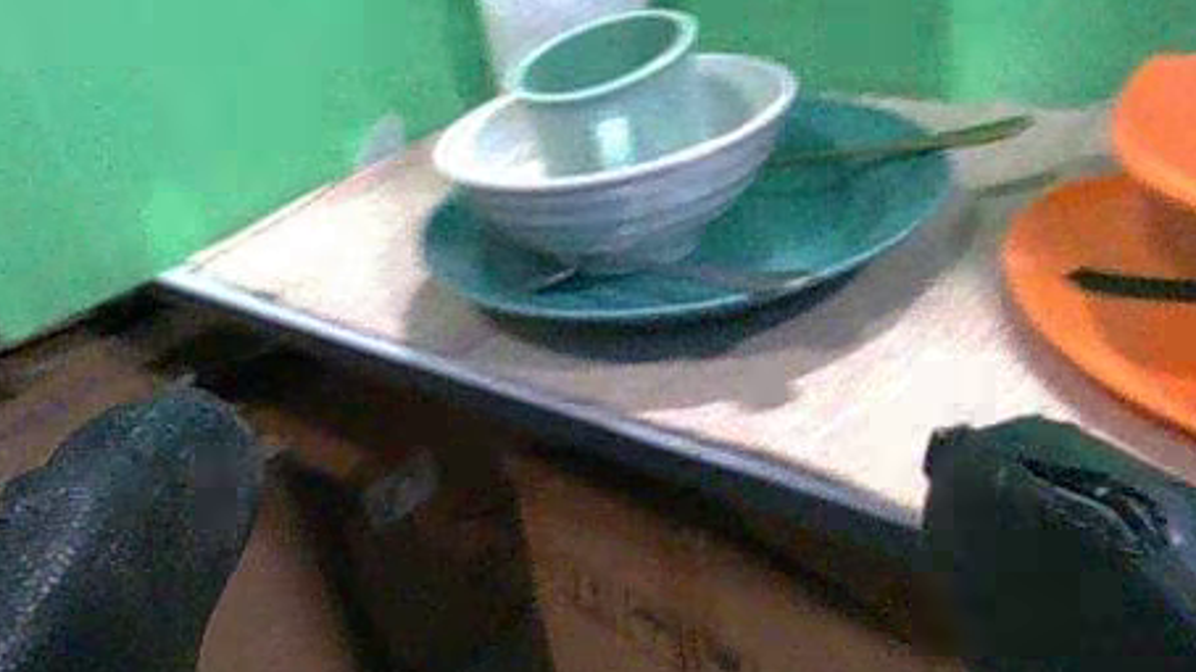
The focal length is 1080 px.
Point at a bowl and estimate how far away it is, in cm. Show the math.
Pixel: (628, 217)
Edges: (468, 205), (775, 140)
Apparent size = √((775 − 468)² + (205 − 140)²) = 314 px
Real size ≈ 12.2 cm
Distance = focal length × real size / apparent size = 1080 × 12.2 / 314 = 42.0 cm
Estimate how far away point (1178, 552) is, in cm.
7.0
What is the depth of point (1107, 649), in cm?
7.2
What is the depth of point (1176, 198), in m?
0.309
